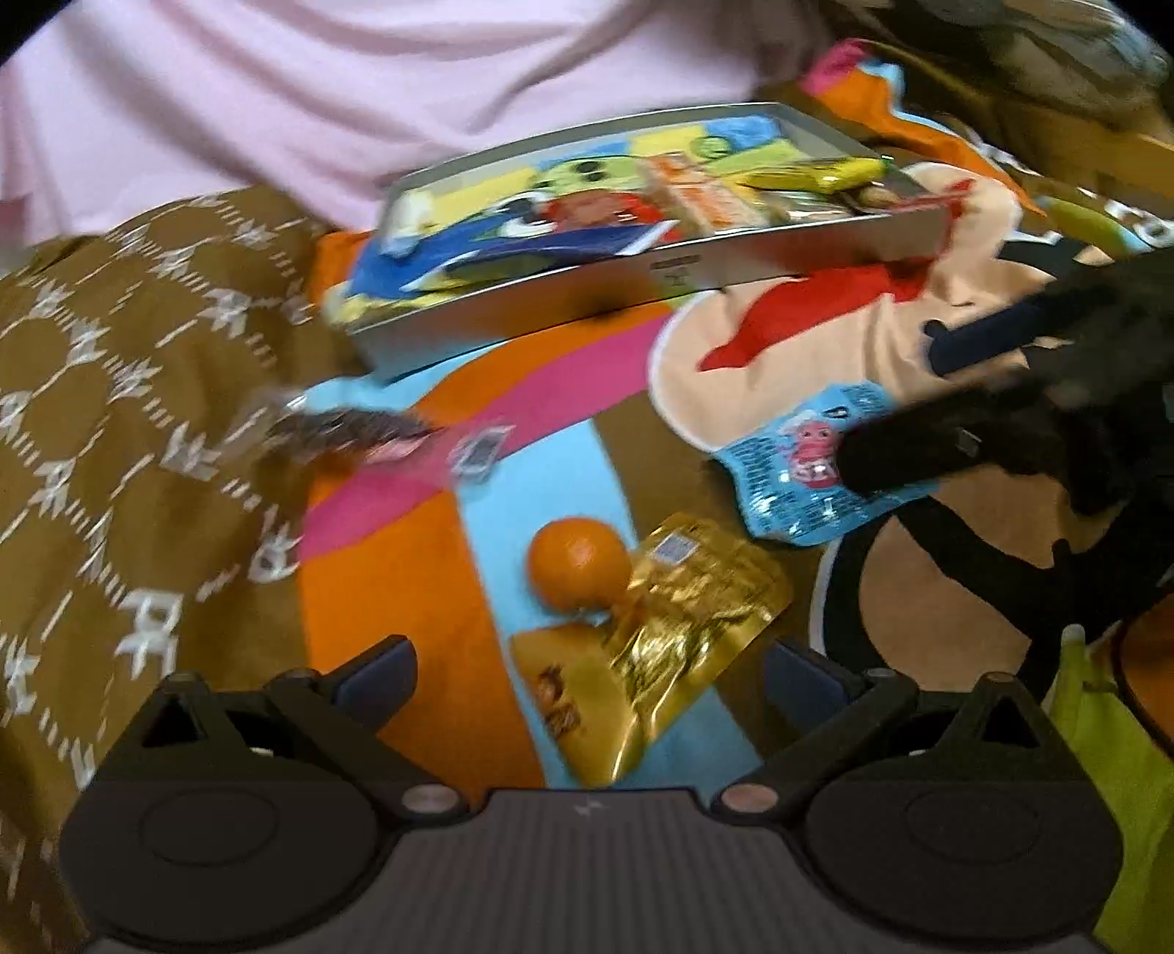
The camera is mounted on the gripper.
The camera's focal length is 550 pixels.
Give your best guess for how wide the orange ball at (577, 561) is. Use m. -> 0.03m.
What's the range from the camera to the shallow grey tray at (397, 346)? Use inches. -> 10in.
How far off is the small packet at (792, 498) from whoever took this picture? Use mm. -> 205mm.
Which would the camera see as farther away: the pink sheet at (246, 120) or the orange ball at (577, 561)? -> The pink sheet.
